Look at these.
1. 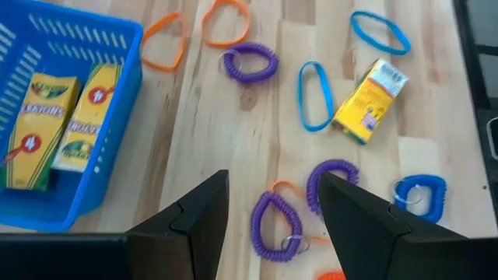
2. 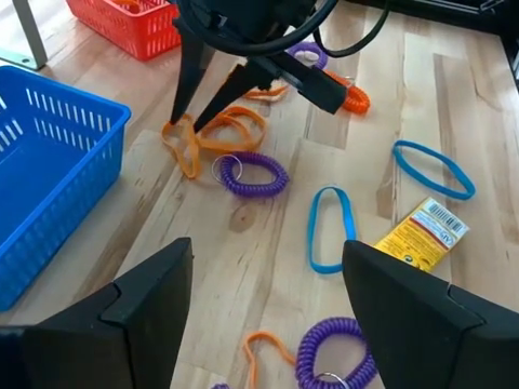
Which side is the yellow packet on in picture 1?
Left

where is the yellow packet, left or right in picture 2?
Right

